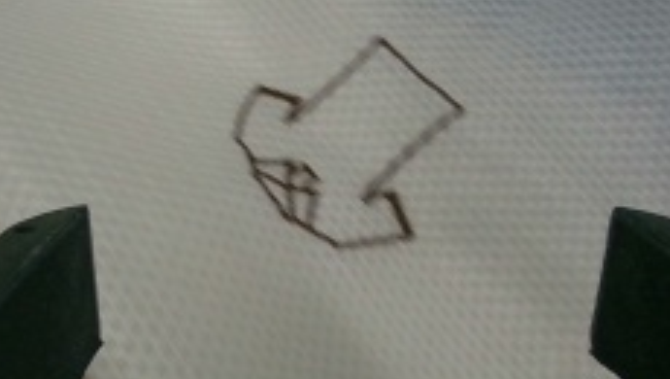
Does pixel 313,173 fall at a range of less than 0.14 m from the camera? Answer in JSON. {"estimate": false}
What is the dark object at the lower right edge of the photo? A gripper finger
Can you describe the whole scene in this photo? A pale, finely textured surface fills the view, with a brown outline of a thick arrow drawn on it, its tip pointing toward the lower left. Some extra brown lines cross near the tip. Dark gripper fingers are visible at the left and right edges.
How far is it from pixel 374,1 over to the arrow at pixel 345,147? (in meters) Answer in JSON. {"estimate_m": 0.050}
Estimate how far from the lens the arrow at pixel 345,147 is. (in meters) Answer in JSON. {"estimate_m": 0.183}
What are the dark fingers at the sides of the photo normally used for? Gripping and holding objects
